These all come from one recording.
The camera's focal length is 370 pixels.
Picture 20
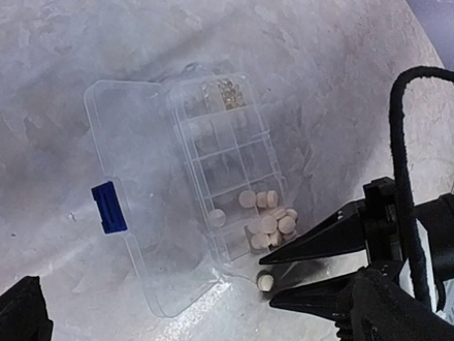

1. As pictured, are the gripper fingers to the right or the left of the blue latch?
Right.
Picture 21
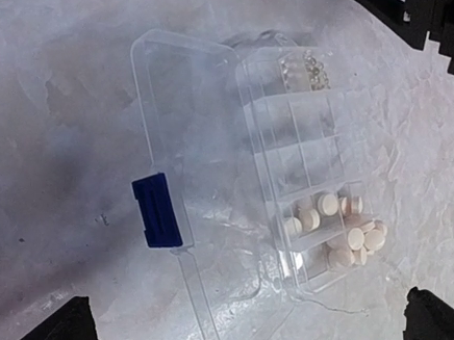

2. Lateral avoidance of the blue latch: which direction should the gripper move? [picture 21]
Right.
